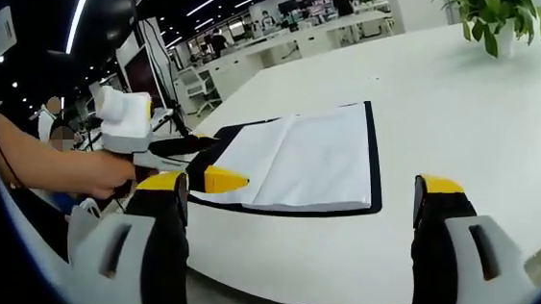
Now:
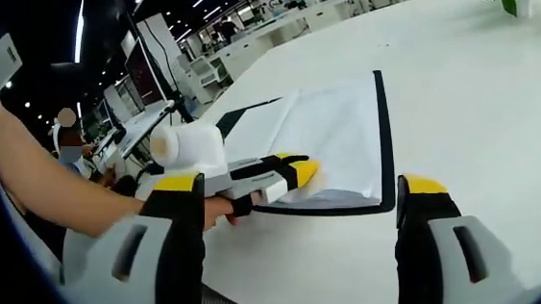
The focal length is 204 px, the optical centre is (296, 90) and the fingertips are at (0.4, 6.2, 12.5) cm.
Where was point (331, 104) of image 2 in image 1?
[327, 128]
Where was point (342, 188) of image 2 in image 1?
[340, 195]
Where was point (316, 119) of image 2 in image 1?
[313, 141]
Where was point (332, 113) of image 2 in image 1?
[328, 136]
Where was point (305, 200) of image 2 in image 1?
[305, 205]
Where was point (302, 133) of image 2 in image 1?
[300, 151]
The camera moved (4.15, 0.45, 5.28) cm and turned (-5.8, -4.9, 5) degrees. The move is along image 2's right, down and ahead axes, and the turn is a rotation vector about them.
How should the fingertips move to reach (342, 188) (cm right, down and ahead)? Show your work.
Match in image 1: (340, 195)
Lens distortion: too large to triangulate
Depth by eye ≈ 20.7 cm
Right of the camera ≈ 5.2 cm
Down from the camera ≈ 11.0 cm
From the fingertips = (right, down, depth) - fingertips = (5.2, 11.0, 20.7) - (0.4, 6.2, 12.5) = (4.8, 4.8, 8.2) cm
Would closing now pinch that exact spot? no
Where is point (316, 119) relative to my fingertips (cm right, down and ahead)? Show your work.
Match in image 1: (313, 141)
Lens distortion: small
With the camera's turn undone = (313, 141) rotated by (5.8, 4.9, -5) degrees = (334, 118)
Disparity in x = 334 - 316 = 18 px
Pixels from centre = 334 - 296 = 38 px
Depth = (focal length · move right - pixels from centre · move ahead) / disparity = (204 · 4.15 - 38 · 5.28) / 18 = (846.6 - 200.64) / 18 = 645.96 / 18 = 35.9 cm
Right of the camera = (x - centre x) · depth / focal length = (316 - 296) · 35.9 / 204 = 3.5 cm
Down from the camera = (y - centre y) · depth / focal length = (119 - 90) · 35.9 / 204 = 5.1 cm
From the fingertips = (right, down, depth) - fingertips = (3.5, 5.1, 35.9) - (0.4, 6.2, 12.5) = (3.1, -1.1, 23.4) cm
Would closing now pinch that exact spot? no
